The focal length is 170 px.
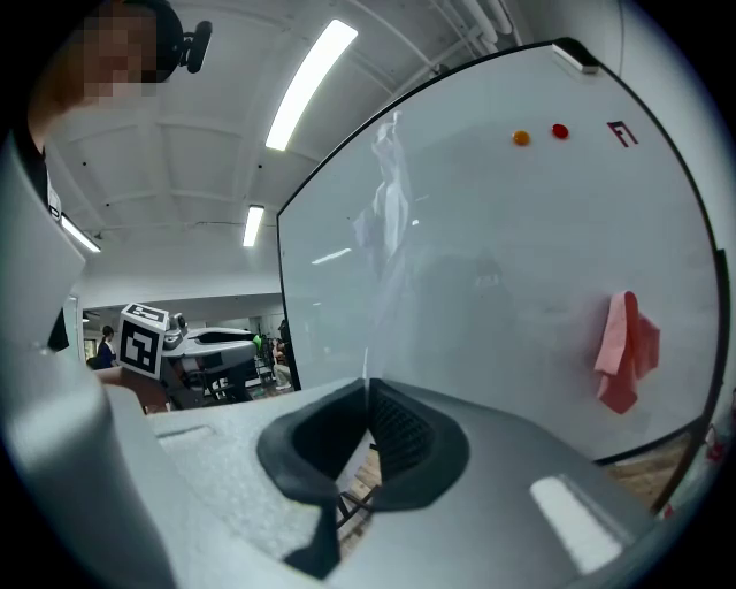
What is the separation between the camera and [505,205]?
0.732 ft

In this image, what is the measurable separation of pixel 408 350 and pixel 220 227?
4727 mm

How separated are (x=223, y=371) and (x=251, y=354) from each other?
69mm

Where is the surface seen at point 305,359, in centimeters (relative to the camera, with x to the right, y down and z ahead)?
(-23.1, 24.9, 59.4)

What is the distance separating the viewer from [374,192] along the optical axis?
0.383 metres

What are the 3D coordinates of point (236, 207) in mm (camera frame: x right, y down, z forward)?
(-2662, -1702, 2800)

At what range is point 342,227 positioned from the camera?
0.452 meters

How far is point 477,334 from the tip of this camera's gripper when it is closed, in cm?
24.4

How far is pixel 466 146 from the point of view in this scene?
24.8 cm

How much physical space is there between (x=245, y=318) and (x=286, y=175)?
11.703 ft

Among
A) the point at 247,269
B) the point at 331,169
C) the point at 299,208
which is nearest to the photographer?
the point at 331,169

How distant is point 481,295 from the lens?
25.6cm

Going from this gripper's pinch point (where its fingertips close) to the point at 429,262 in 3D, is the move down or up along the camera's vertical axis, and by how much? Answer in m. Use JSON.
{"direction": "up", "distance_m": 0.105}

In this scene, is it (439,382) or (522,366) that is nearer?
(522,366)

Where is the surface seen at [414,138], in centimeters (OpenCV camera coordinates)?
(10.5, -34.8, 31.0)

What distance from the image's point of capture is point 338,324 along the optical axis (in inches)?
18.36

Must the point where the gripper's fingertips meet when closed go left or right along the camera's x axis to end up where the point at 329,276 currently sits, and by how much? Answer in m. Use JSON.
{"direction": "left", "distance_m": 0.104}

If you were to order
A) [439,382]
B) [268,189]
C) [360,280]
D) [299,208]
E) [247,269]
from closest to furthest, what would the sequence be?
1. [439,382]
2. [360,280]
3. [299,208]
4. [268,189]
5. [247,269]

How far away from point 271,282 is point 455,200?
4579 millimetres

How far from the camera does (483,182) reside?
24.0 centimetres

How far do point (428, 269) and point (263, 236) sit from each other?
4636 millimetres

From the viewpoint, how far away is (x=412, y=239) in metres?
0.326

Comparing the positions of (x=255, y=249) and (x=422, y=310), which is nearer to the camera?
(x=422, y=310)

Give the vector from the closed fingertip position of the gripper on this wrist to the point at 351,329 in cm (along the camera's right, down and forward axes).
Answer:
(-3.6, 4.4, 33.0)

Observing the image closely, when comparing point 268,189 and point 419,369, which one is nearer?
point 419,369

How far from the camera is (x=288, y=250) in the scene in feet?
2.153

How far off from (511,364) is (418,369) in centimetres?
16.3
